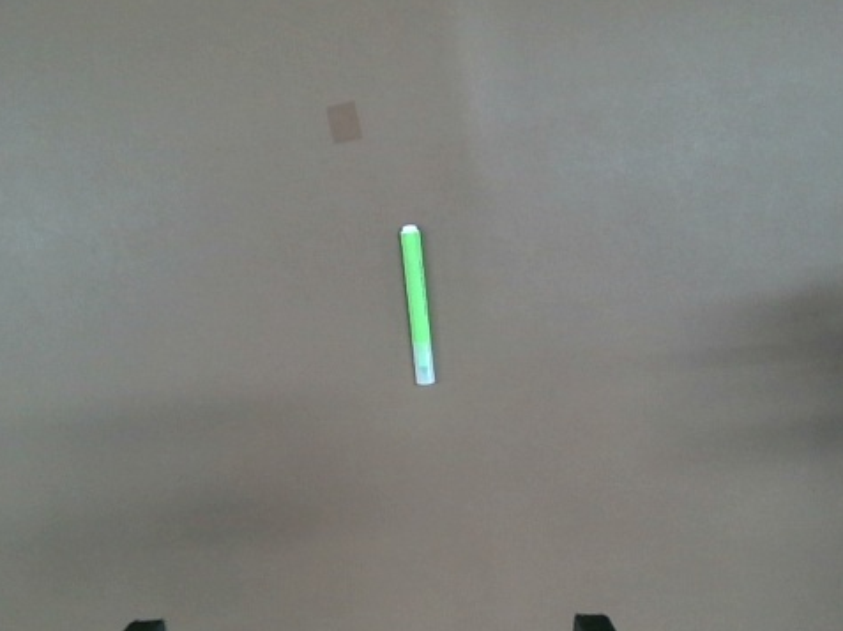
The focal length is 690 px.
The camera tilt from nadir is 5°.
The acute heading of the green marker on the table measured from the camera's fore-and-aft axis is 7°.
